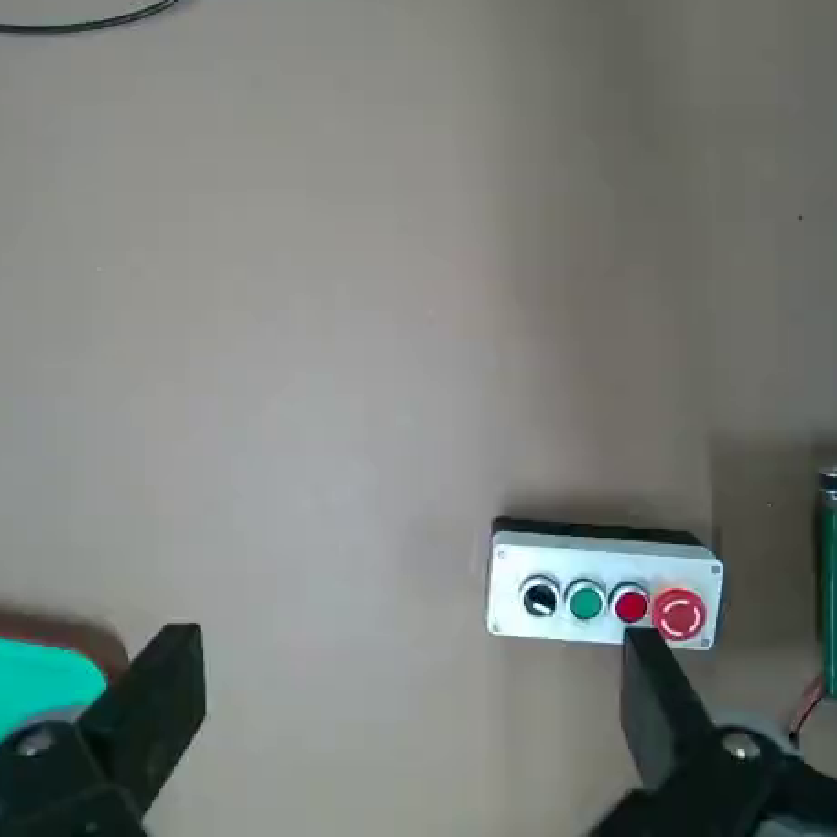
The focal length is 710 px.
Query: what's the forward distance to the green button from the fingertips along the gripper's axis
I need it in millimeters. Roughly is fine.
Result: 347
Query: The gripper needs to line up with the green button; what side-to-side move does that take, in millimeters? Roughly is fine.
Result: right 97
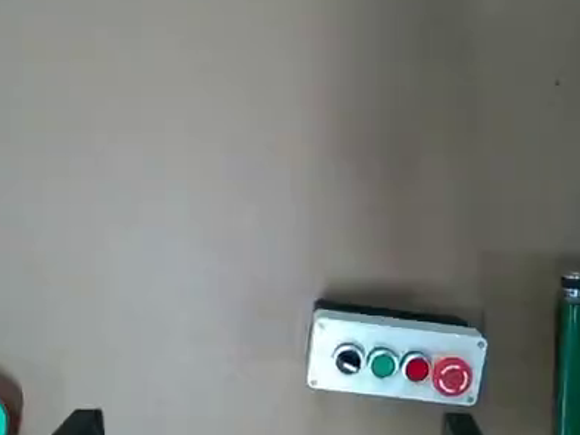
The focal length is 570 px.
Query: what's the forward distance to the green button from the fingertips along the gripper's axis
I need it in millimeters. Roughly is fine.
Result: 381
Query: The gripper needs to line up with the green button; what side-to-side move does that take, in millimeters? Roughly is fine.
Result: right 73
